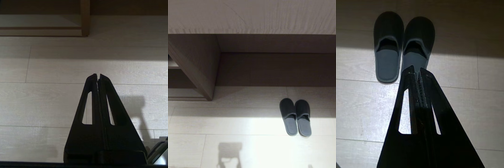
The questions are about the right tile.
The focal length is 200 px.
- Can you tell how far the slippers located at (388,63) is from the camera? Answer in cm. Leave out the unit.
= 68.0
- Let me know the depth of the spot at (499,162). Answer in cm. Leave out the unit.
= 63.8
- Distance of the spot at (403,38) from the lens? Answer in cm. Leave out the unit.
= 70.8
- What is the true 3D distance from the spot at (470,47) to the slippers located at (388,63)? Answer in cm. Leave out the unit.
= 30.8
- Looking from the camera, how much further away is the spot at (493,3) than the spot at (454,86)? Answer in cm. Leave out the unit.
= 11.4
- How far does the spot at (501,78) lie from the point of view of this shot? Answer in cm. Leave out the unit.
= 72.0
